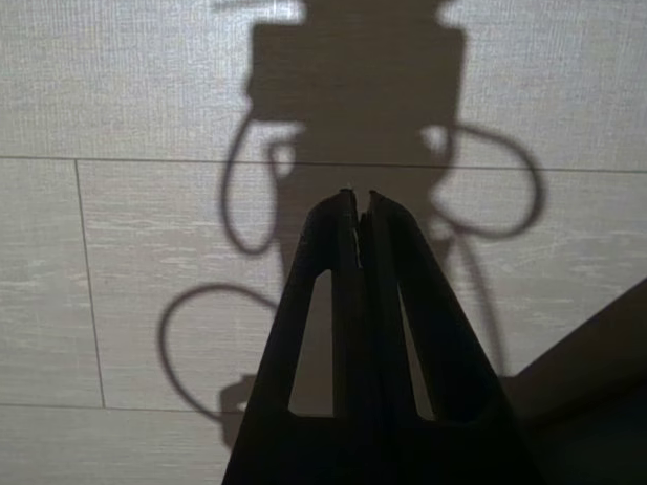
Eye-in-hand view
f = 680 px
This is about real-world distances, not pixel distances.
Measured point to point, pixel 3,233 and pixel 446,42 are 12.5 inches apart.
The depth of pixel 516,36 is 16.3 inches.
The photo places pixel 221,279 at a depth of 18.6 inches.
Relative to the camera, pixel 3,233 sits at a depth of 18.0 inches.
